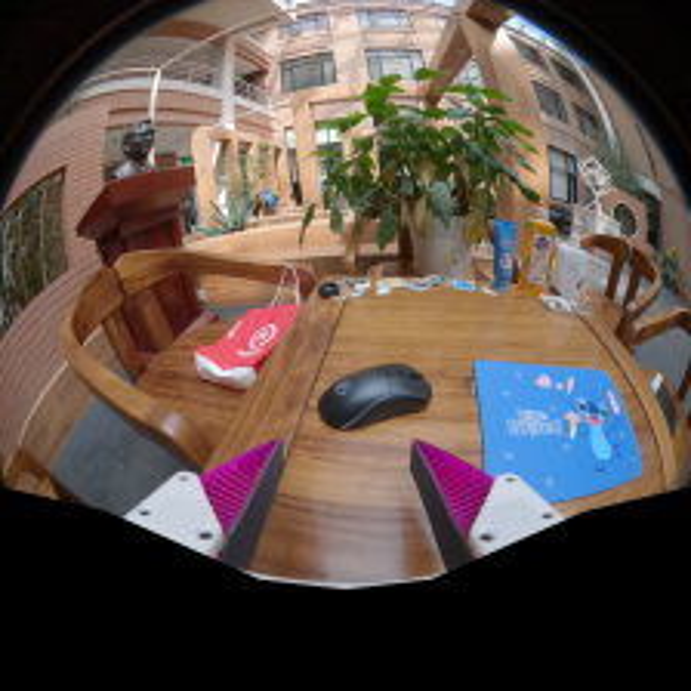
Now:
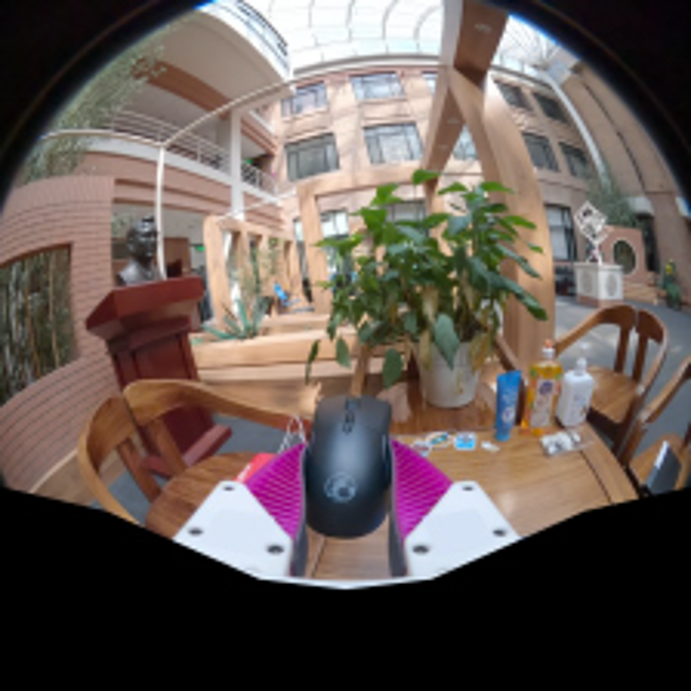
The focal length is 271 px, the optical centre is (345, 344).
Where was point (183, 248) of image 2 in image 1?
[170, 161]
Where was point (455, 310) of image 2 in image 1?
[451, 189]
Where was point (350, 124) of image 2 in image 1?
[351, 46]
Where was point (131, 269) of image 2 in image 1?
[125, 167]
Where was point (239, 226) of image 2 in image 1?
[228, 135]
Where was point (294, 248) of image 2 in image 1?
[285, 155]
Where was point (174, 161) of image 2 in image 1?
[165, 85]
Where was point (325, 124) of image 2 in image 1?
[324, 45]
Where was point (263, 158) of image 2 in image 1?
[257, 74]
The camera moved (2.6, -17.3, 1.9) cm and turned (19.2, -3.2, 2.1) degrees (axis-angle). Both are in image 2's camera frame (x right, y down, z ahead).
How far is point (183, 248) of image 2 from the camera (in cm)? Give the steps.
Same point in image 1: (170, 161)
Lens distortion: too large to triangulate
Depth by eye ≈ 587.4 cm
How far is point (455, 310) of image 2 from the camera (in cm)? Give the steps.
Same point in image 1: (451, 189)
Lens distortion: too large to triangulate
Depth by eye ≈ 94.3 cm
